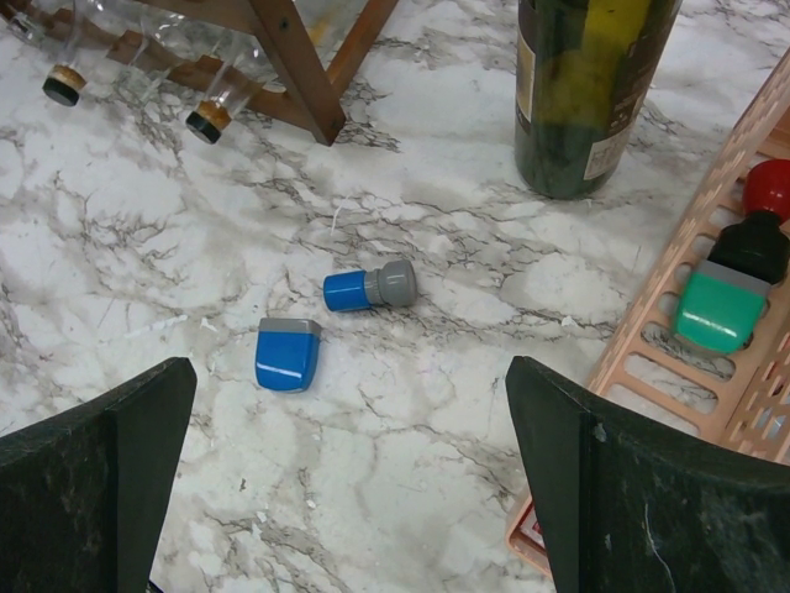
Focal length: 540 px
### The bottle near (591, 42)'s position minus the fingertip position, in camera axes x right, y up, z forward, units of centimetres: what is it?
[10.8, 13.8, 9.7]

